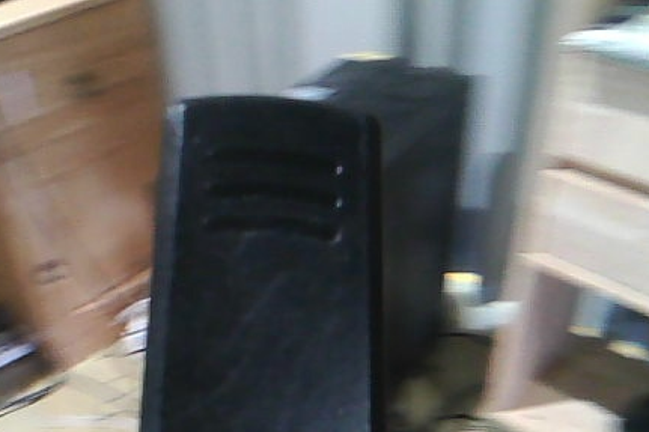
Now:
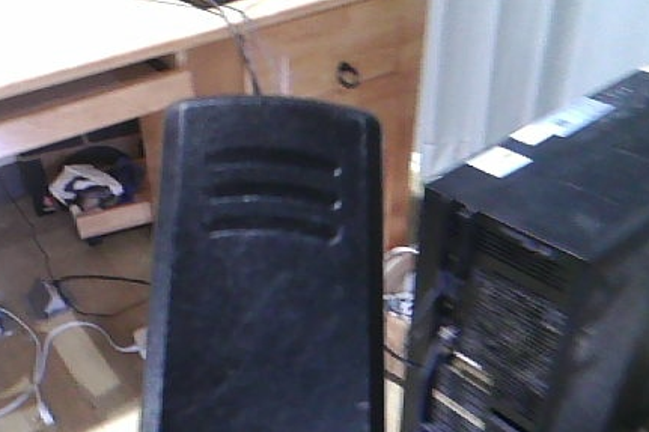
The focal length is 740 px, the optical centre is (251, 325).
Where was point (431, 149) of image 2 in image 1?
hidden
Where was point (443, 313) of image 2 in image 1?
hidden
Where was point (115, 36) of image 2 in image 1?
out of view
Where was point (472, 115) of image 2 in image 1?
hidden
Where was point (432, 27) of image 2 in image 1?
[187, 31]
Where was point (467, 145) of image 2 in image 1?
hidden
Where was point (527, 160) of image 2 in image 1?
hidden
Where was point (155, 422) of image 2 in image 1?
moved
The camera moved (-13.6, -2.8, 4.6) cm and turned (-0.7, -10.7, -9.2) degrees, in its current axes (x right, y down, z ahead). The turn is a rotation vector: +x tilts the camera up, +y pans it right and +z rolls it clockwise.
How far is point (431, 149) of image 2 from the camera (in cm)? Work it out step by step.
In image 1: hidden, so can't triangulate
Depth: about 207.2 cm
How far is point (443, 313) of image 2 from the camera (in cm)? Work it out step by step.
In image 1: hidden, so can't triangulate
Depth: about 106.6 cm
